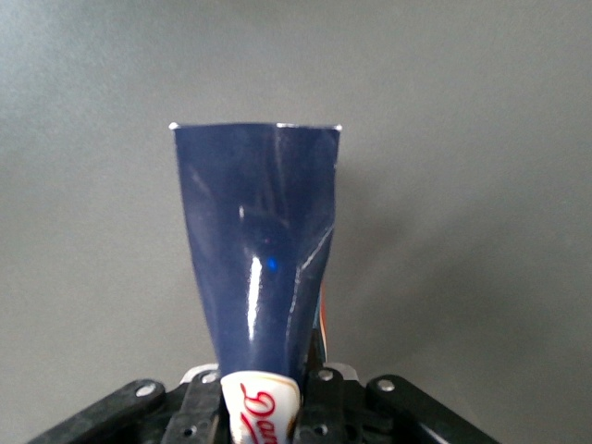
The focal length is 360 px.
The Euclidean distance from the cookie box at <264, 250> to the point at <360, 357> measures 0.180 meters.
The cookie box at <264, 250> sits 0.095 meters from the camera.
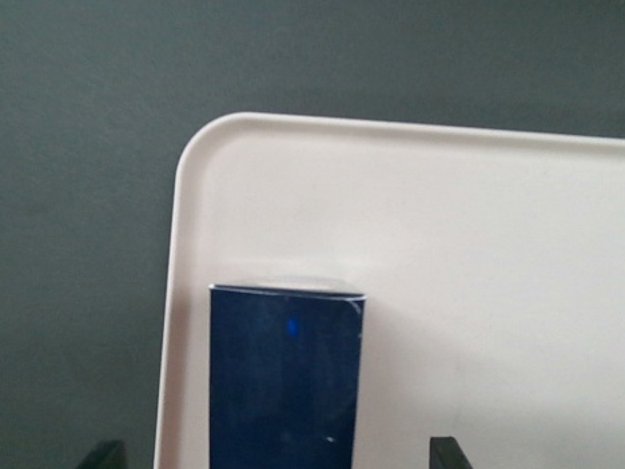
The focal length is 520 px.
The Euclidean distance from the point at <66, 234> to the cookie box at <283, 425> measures 0.148 meters.
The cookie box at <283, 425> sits 0.196 meters from the camera.
